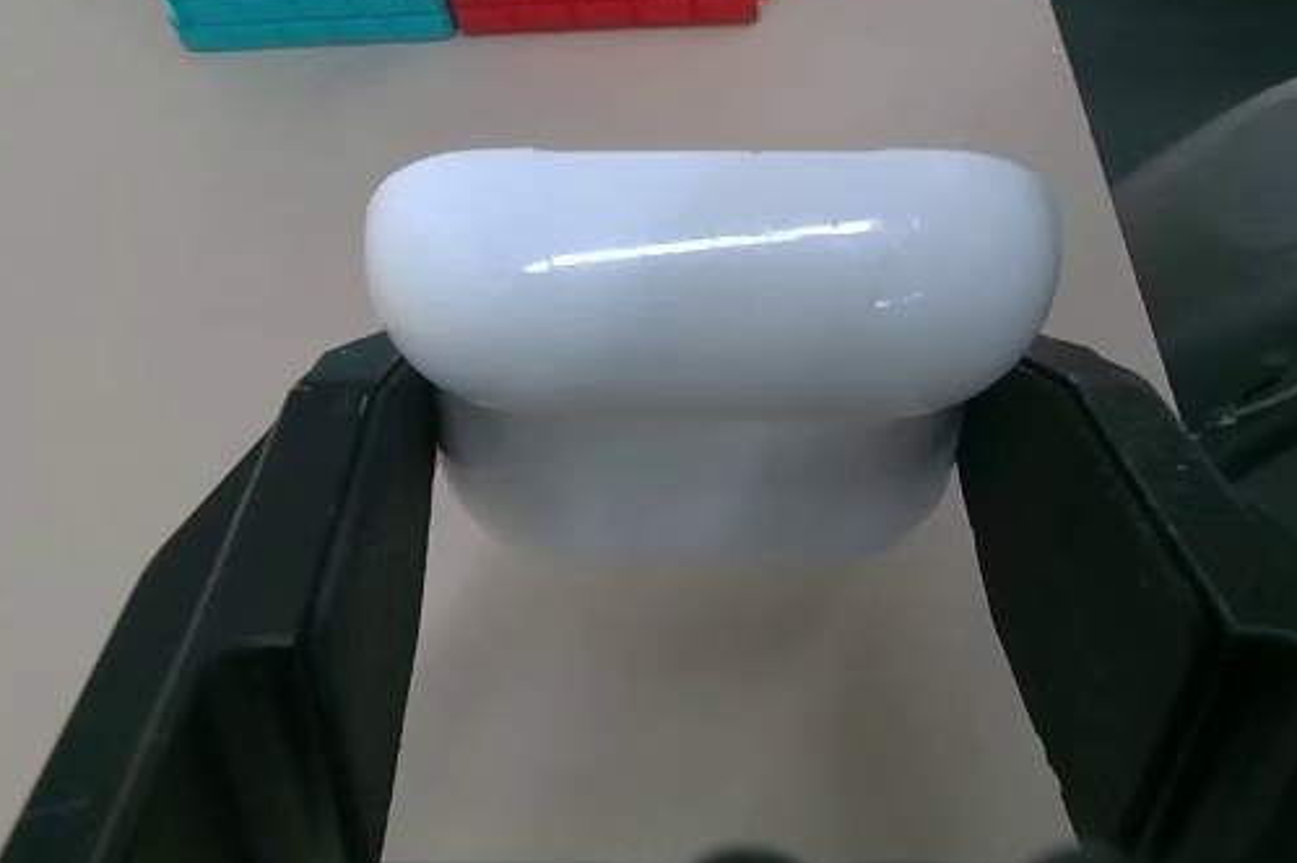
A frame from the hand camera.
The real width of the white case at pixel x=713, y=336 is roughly 4.7 cm.
